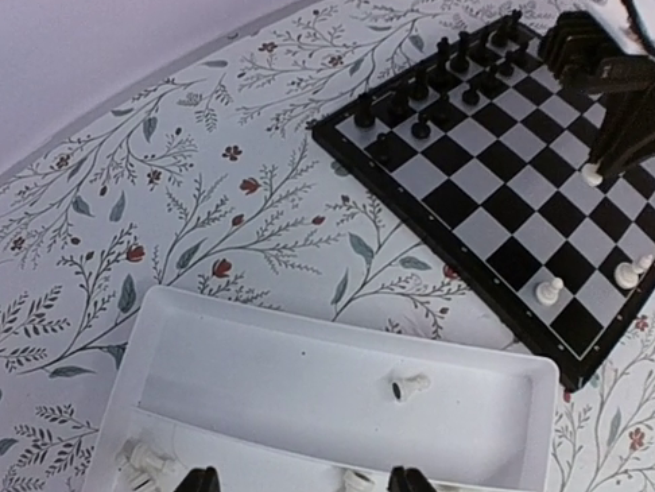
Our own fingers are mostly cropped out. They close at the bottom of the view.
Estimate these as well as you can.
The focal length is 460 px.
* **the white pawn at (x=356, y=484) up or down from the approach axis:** down
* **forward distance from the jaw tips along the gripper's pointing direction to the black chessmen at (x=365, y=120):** 30.8 cm
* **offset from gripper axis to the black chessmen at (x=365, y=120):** right 4.9 cm / up 3.2 cm
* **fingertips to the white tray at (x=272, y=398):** 19.6 cm
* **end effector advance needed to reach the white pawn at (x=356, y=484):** 10.6 cm
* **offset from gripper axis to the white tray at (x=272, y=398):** left 2.1 cm / down 11.7 cm
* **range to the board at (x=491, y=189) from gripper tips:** 28.9 cm
